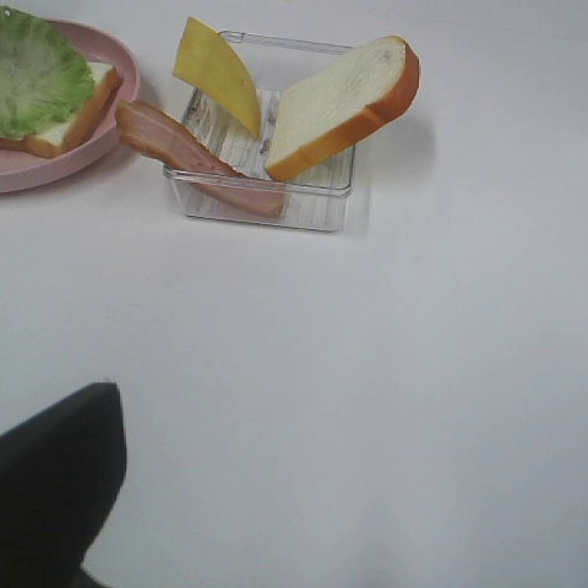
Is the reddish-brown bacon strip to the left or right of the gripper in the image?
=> left
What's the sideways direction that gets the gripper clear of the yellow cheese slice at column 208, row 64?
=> right
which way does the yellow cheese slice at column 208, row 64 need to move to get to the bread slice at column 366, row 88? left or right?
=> right
